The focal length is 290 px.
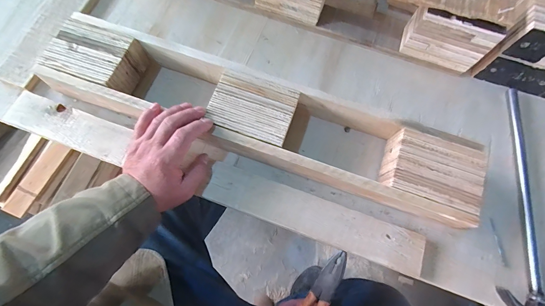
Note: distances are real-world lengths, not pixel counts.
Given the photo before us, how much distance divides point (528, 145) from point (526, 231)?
0.152 meters

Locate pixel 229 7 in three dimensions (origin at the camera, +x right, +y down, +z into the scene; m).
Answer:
(-0.085, -0.285, 0.562)

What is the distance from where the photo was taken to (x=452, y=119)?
1.624 feet

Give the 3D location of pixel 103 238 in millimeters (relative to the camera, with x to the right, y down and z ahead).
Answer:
(-200, 101, 330)

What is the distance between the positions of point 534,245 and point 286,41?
19.90 inches

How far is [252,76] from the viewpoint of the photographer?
1.422 ft

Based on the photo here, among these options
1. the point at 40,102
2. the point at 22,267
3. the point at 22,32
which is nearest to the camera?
the point at 22,267

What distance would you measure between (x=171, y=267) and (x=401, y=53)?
1.800ft

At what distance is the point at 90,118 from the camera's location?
0.451 meters

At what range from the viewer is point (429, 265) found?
414mm

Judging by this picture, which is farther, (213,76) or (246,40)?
(246,40)

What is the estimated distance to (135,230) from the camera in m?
0.359

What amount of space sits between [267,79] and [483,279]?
0.422 meters

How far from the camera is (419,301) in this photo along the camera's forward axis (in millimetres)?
994

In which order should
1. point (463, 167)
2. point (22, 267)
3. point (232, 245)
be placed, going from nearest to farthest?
point (22, 267) → point (463, 167) → point (232, 245)

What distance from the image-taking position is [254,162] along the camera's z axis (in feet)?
1.500

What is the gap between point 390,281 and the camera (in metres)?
1.009

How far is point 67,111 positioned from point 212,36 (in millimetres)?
281

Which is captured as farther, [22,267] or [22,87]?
[22,87]

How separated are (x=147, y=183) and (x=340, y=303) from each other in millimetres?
397

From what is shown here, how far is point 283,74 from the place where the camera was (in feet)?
1.685

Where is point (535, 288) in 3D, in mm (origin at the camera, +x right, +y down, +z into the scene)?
(361, 186, 402)
